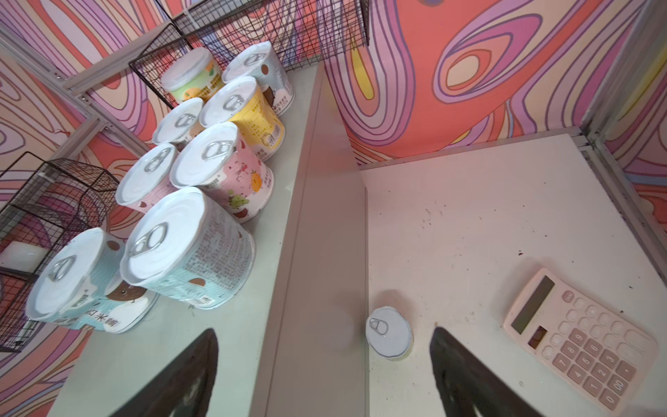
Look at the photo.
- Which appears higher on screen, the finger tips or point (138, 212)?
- point (138, 212)
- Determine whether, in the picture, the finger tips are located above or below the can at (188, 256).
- below
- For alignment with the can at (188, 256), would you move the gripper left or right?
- left
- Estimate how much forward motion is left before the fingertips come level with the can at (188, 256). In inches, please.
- 2.5 in
